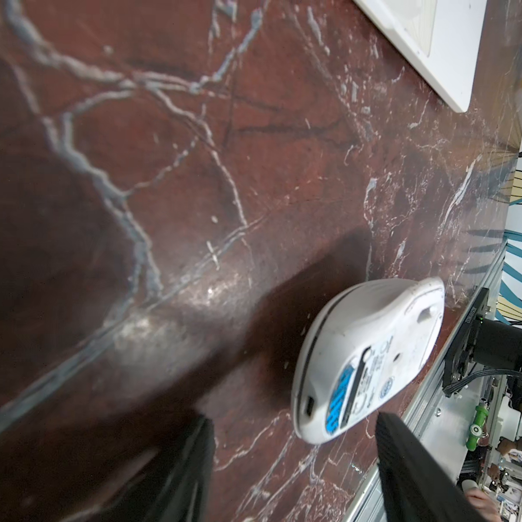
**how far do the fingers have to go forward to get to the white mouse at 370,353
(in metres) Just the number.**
0.025

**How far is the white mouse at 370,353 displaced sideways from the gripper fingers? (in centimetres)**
right 3.0

